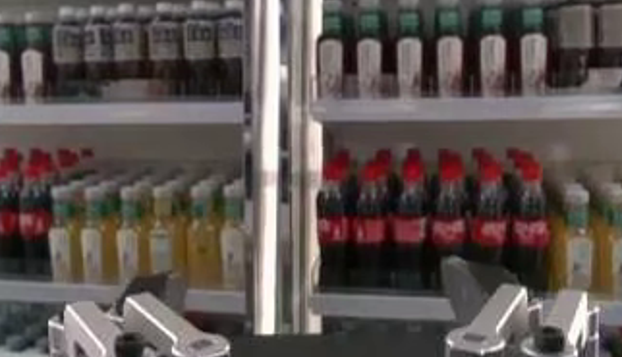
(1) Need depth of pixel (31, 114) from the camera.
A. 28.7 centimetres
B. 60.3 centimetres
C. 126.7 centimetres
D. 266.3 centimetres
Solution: C. 126.7 centimetres
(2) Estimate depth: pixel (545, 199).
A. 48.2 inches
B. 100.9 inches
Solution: A. 48.2 inches
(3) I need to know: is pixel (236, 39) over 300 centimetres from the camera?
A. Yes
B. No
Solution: B. No
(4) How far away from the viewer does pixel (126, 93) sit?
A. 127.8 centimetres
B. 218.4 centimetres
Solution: A. 127.8 centimetres
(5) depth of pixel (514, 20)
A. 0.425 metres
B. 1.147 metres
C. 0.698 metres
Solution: B. 1.147 metres
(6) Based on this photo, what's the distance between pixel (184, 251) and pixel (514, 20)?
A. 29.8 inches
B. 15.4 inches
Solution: A. 29.8 inches
